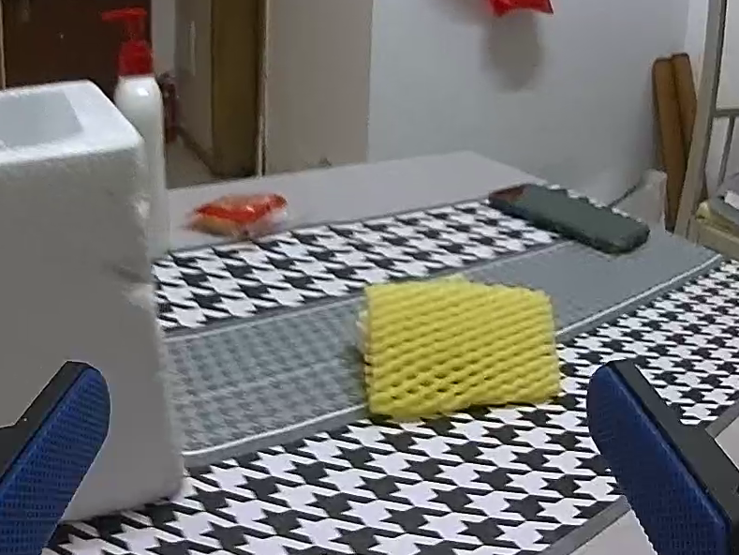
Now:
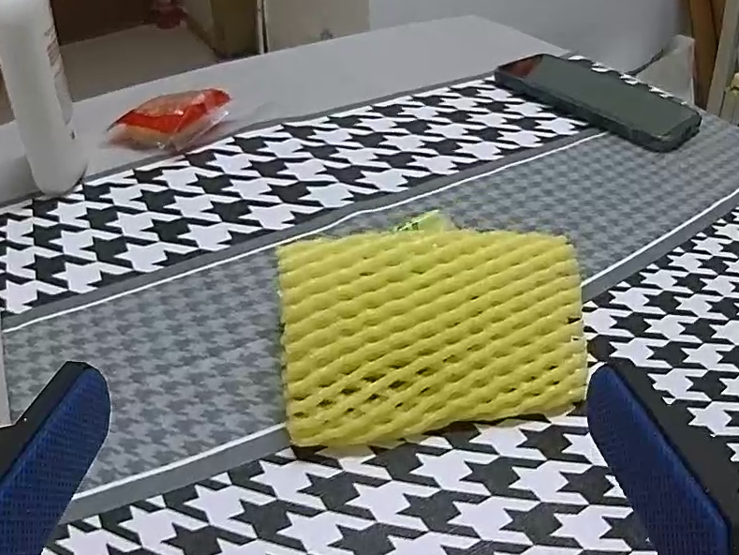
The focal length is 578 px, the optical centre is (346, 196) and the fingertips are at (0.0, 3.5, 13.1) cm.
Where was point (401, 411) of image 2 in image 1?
[440, 392]
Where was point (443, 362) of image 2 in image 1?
[467, 363]
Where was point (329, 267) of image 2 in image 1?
[397, 298]
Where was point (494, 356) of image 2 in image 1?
[498, 361]
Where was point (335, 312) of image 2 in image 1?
[401, 327]
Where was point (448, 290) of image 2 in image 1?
[470, 318]
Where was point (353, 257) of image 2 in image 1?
[412, 294]
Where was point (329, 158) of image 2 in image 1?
[367, 252]
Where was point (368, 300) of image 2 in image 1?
[420, 321]
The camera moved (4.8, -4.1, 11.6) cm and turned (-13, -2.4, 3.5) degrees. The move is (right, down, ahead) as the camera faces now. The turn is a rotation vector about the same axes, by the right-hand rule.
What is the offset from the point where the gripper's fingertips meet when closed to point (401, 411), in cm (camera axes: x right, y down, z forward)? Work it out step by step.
In image 1: (440, 392)
Lens distortion: small
Corrected for the turn = (440, 392) rotated by (13, 2.4, -3.5) degrees = (467, 249)
Disparity in y = 249 − 411 = -162 px
Pixels from centre = 249 − 196 = 53 px
Depth = (focal length × move down − pixels from centre × move ahead) / disparity = (578 × (-4.1) − 53 × 11.6) / (-162) = (-2369.8 − 614.8) / (-162) = -2984.6 / (-162) = 18.4 cm
Right of the camera ≈ 1.8 cm
Down from the camera ≈ 7.2 cm
From the fingertips = (right, down, depth) − fingertips = (1.8, 7.2, 18.4) − (0.0, 3.5, 13.1) = (1.8, 3.7, 5.3) cm
Between the fingers? no
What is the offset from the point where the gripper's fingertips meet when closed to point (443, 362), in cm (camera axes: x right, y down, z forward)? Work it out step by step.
In image 1: (467, 363)
Lens distortion: small
Corrected for the turn = (467, 363) rotated by (13, 2.4, -3.5) degrees = (493, 220)
Disparity in y = 220 − 362 = -142 px
Pixels from centre = 220 − 196 = 24 px
Depth = (focal length × move down − pixels from centre × move ahead) / disparity = (578 × (-4.1) − 24 × 11.6) / (-142) = (-2369.8 − 278.4) / (-142) = -2648.2 / (-142) = 18.6 cm
Right of the camera ≈ 3.3 cm
Down from the camera ≈ 5.6 cm
From the fingertips = (right, down, depth) − fingertips = (3.3, 5.6, 18.6) − (0.0, 3.5, 13.1) = (3.3, 2.1, 5.5) cm
Between the fingers? no
